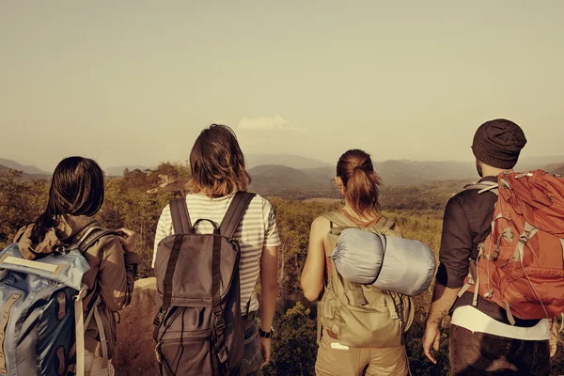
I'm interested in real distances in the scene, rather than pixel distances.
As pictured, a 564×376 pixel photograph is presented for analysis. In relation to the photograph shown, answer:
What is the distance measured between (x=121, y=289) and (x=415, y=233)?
22.6 metres

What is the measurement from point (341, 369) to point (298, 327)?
607cm

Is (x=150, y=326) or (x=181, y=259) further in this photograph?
(x=150, y=326)

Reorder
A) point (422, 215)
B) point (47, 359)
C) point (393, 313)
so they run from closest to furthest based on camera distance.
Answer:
point (47, 359) < point (393, 313) < point (422, 215)

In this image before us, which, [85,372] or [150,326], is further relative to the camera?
[150,326]

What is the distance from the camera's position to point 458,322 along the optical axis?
2301 mm

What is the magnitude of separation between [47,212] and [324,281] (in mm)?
1779

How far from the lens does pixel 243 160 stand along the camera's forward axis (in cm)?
229

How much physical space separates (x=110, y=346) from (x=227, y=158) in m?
1.36

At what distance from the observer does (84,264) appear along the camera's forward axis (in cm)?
195

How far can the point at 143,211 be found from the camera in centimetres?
1336

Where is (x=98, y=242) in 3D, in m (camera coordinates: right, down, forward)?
(-1.04, 0.31, 2.09)

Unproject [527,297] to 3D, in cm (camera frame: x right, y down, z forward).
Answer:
(138, 61, 207)

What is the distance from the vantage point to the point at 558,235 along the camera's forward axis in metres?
1.99

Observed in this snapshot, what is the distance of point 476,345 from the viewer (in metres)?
2.22

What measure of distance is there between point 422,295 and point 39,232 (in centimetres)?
1401

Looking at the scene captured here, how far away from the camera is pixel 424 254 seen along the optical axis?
2.06 metres

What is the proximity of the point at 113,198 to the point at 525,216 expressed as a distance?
1334 cm

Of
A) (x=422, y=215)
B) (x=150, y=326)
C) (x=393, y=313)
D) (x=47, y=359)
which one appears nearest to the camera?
(x=47, y=359)

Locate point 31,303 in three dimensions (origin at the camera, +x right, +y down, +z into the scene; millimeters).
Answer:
(-1242, 571, 1829)

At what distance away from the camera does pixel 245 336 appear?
2.24 metres

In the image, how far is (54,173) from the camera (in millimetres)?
2168
